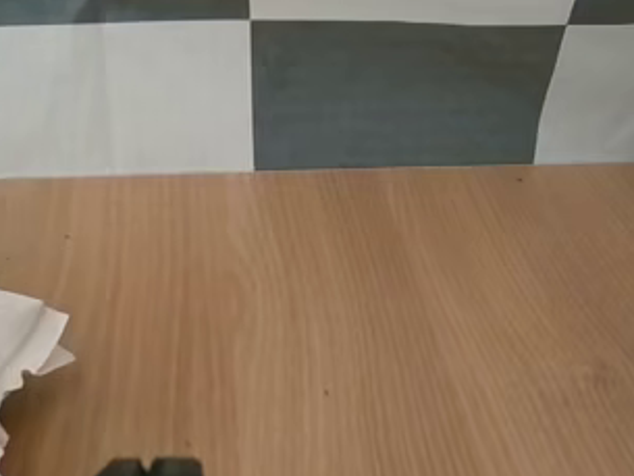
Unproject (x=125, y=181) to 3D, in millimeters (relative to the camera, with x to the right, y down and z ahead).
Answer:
(-103, -30, 430)

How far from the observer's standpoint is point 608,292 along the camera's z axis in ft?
1.197

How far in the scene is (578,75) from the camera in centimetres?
43.5

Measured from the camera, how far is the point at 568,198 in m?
0.434

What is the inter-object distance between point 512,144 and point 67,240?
245 mm

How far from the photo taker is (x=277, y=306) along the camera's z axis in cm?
34.4

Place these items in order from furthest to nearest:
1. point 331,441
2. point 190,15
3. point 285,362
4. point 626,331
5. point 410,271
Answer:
point 190,15 > point 410,271 > point 626,331 > point 285,362 > point 331,441

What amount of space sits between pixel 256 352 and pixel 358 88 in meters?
0.173

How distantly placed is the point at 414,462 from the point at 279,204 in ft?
0.579

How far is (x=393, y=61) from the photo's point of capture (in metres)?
0.424

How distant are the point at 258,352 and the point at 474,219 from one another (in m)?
0.148

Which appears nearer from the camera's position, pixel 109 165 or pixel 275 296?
pixel 275 296

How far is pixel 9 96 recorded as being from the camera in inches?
16.26

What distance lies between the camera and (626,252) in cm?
39.3

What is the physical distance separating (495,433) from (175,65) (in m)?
0.246

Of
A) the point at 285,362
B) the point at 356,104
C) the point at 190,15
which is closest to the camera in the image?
the point at 285,362

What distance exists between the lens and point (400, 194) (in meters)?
0.431

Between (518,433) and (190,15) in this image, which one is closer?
(518,433)

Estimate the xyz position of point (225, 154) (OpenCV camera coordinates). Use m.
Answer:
(-0.050, -0.045, 0.440)

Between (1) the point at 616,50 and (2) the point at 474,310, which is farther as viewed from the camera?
(1) the point at 616,50

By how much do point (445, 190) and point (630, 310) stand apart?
11.9 cm

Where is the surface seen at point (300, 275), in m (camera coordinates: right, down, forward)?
(-0.008, 0.017, 0.364)

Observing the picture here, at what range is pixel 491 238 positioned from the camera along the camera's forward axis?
0.399 meters
